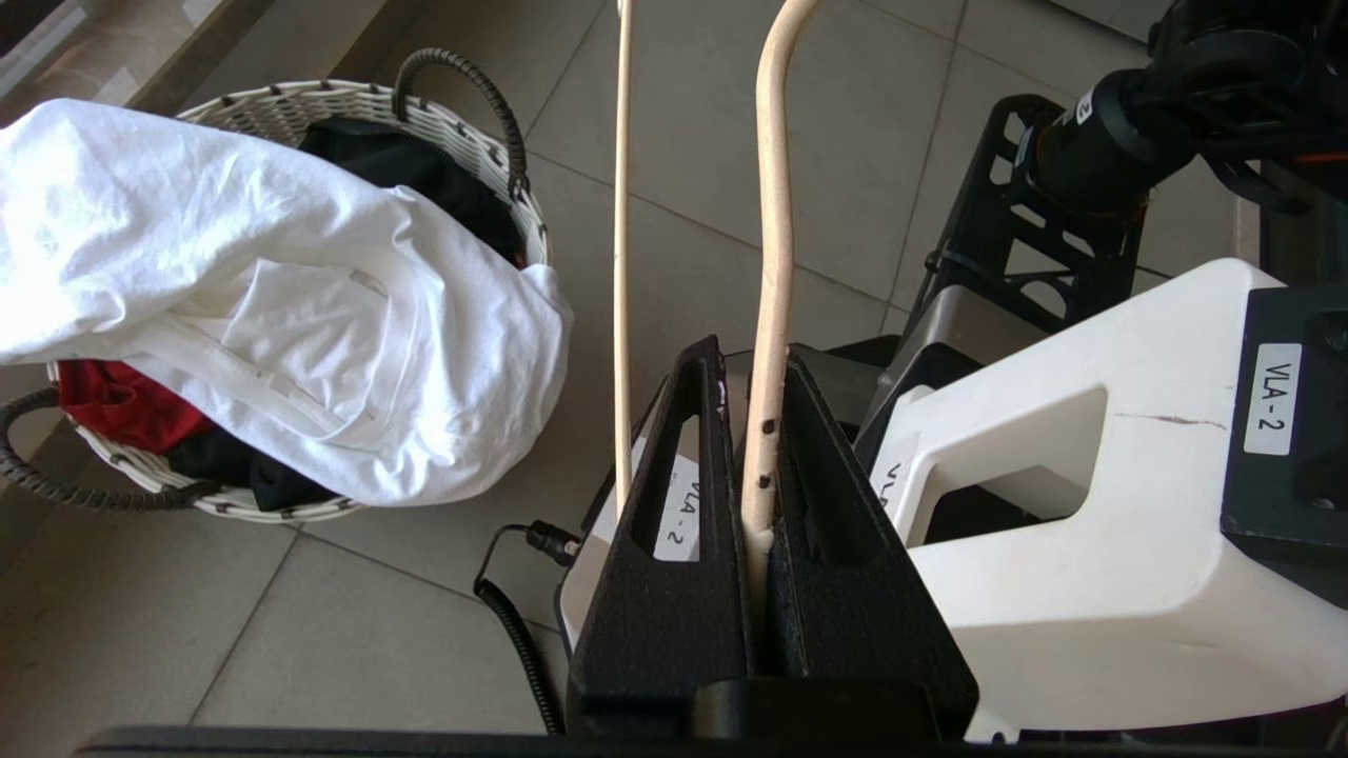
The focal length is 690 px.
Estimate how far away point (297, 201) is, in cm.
45.2
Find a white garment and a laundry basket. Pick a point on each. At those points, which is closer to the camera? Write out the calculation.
White garment: pixel (217, 264), depth ≈ 42.6 cm
Laundry basket: pixel (274, 112), depth ≈ 57.6 cm
Depths: 42.6 < 57.6
Answer: white garment
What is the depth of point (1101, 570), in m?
0.231
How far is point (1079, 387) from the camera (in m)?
0.289
